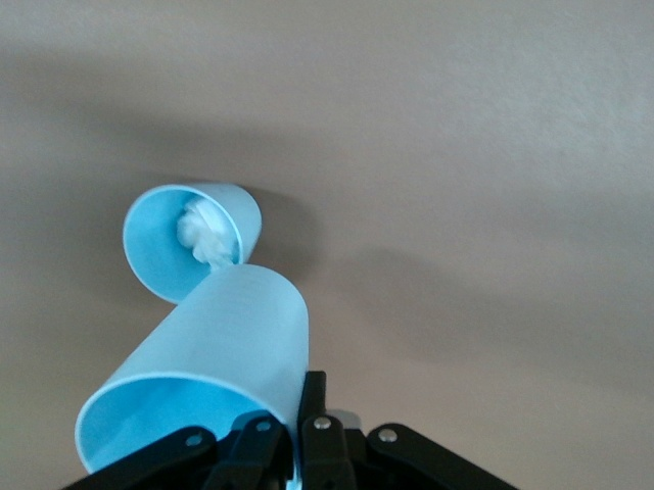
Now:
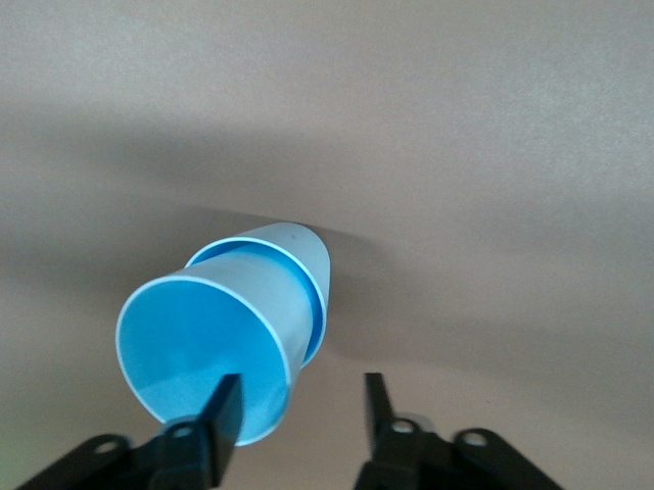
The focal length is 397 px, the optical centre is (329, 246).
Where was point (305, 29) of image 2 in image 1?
[230, 17]
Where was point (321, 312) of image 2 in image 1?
[238, 246]
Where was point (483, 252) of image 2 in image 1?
[387, 205]
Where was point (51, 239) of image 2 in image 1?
[18, 203]
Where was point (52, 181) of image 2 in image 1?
[17, 150]
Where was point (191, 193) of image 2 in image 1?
[141, 159]
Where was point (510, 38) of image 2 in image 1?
[397, 25]
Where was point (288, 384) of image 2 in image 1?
moved
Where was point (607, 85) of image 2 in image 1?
[474, 65]
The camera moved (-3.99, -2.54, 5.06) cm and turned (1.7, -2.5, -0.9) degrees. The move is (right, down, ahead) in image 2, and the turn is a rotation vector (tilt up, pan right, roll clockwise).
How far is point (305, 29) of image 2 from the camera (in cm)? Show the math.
Match in image 1: (230, 17)
Lens distortion: small
Without the rotation = (230, 17) rotated by (-1.7, 2.5, 0.9) degrees = (253, 33)
Parallax in x = 253 - 305 = -52 px
Pixels from centre = 253 - 329 = -76 px
Depth = (focal length × move right - pixels from centre × move ahead) / parallax = (397 × (-3.99) - (-76) × 5.06) / (-52) = (-1584.03 - (-384.56)) / (-52) = -1199.47 / (-52) = 23.1 cm
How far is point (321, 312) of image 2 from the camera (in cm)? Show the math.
Match in image 1: (238, 246)
Lens distortion: small
Without the rotation = (238, 246) rotated by (-1.7, 2.5, 0.9) degrees = (256, 256)
Parallax in x = 256 - 321 = -65 px
Pixels from centre = 256 - 329 = -73 px
Depth = (focal length × move right - pixels from centre × move ahead) / parallax = (397 × (-3.99) - (-73) × 5.06) / (-65) = (-1584.03 - (-369.38)) / (-65) = -1214.65 / (-65) = 18.7 cm
